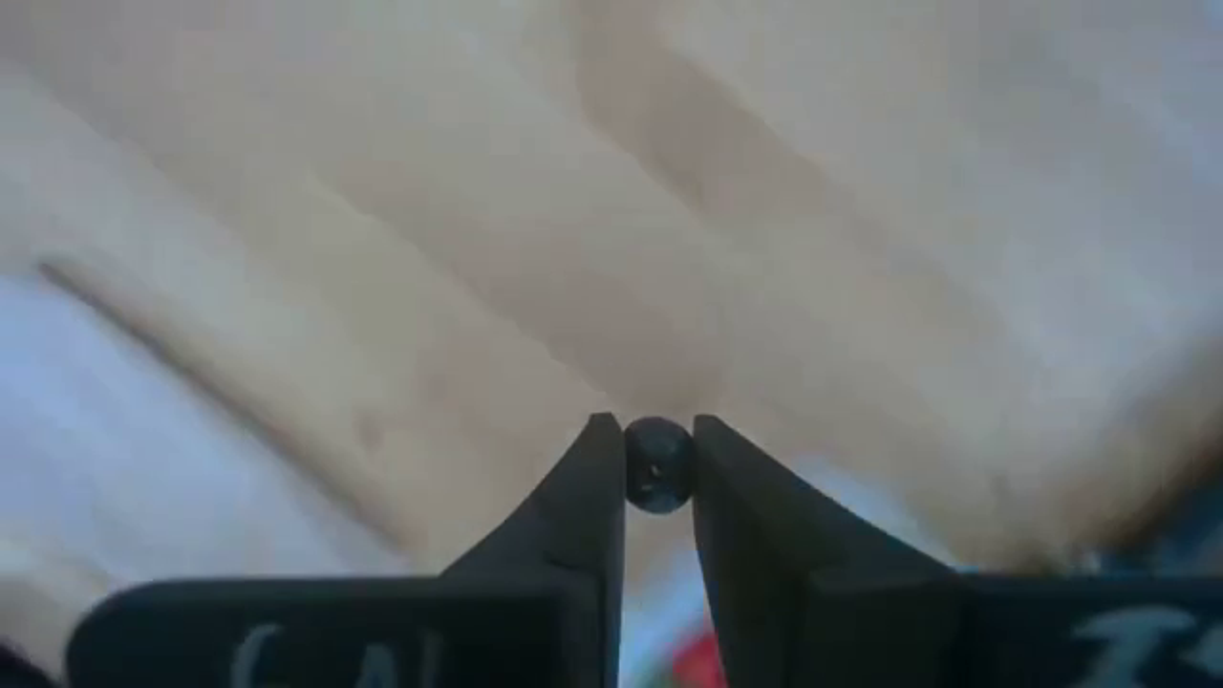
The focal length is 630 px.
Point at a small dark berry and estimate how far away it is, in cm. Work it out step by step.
Pixel: (656, 469)
Opposite edges: (659, 417), (659, 513)
Size in the image = 513 - 417 = 96 px
Actual size: about 1.5 cm
Distance = focal length * actual size / size in the image = 630 * 1.5 / 96 = 9.8 cm
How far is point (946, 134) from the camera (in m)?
0.262
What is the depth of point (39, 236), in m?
0.303
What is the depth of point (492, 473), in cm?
30.9
